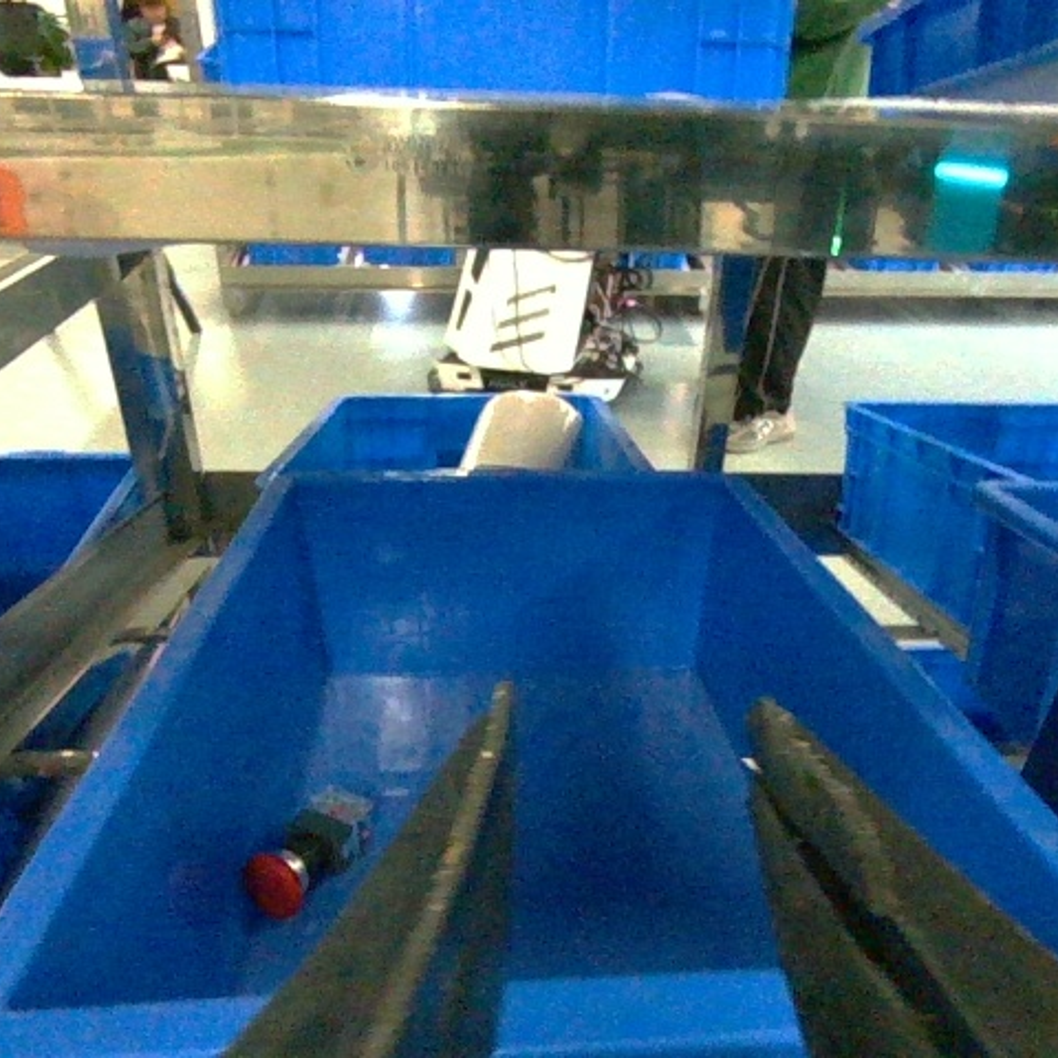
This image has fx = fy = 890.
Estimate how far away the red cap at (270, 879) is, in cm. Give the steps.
Real size: about 3.8 cm
Edge pixels: (249, 859), (299, 908)
Size in pixels = sqrt((299 - 249)^2 + (908 - 859)^2) = 70 px
Distance from the camera = focal length * real size / size in pixels = 890 * 3.8 / 70 = 48.3 cm
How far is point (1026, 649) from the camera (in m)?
0.644
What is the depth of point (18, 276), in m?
0.750
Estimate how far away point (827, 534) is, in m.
1.166
